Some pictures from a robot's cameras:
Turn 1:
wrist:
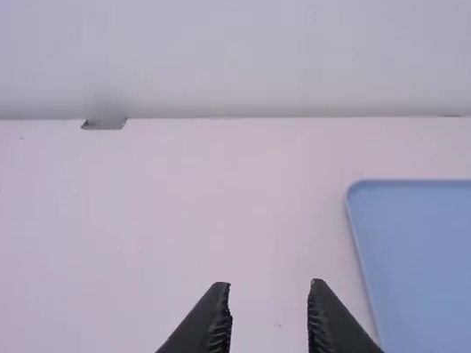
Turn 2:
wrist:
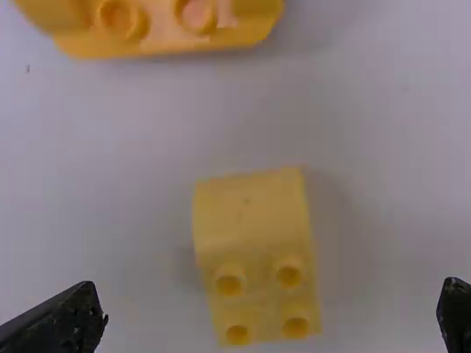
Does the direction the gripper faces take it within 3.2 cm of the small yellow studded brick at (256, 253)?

Yes.

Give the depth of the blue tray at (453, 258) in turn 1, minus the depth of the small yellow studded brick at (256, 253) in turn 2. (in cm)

26.8 cm.

